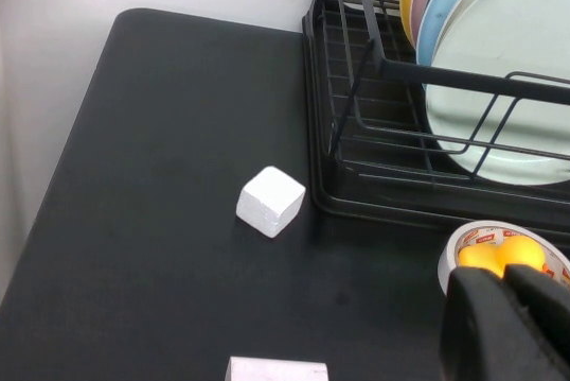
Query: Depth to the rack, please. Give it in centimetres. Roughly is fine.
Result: 49 cm
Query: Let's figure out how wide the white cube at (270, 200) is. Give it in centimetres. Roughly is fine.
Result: 4 cm
